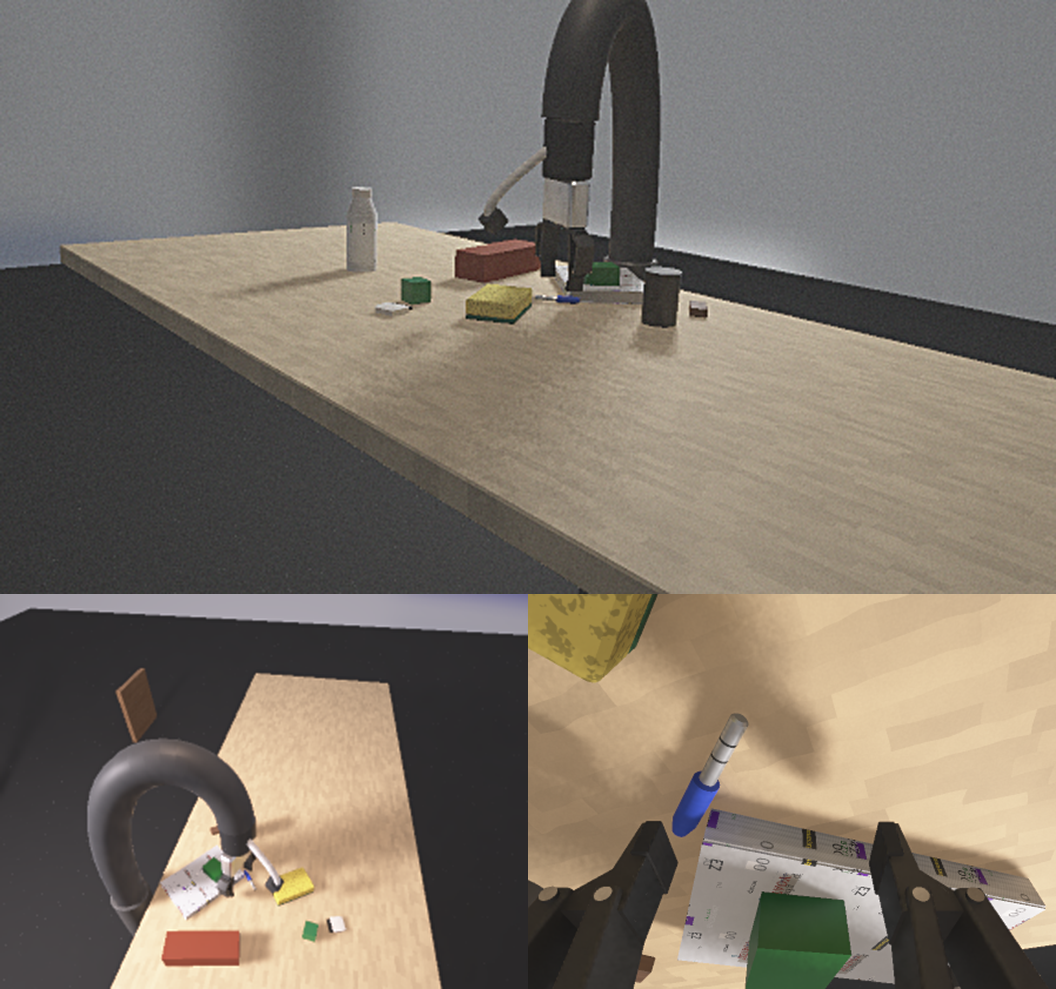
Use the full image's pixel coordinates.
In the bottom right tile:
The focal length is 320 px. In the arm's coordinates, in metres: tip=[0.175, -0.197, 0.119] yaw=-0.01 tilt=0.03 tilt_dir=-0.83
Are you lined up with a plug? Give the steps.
Plug: pixel (707, 779)
Where the gripper would land: (774, 804)
Offset right in the picture ≈ -0.022 m
Offset up in the picture ≈ 0.021 m
Picture right, in the arm's axes = (cos(yaw), sin(yaw)) = (cos(-0.01), sin(-0.01)) = (1.000, -0.010)
Picture up, in the arm's axes = (-sin(yaw), cos(yaw)) = (0.010, 1.000)
Move = offset right · picture right + offset up · picture up = -0.022 · (1.000, -0.010) + 0.021 · (0.010, 1.000) = (-0.022, 0.021) m
Goal = tip + move = (0.175, -0.197) + (-0.022, 0.021) = (0.153, -0.176) m
Distance to move = √((-0.022)² + 0.021²) = 0.030 m
Lined up (within 0.02 m)? 0.030 ≥ 0.02, so no
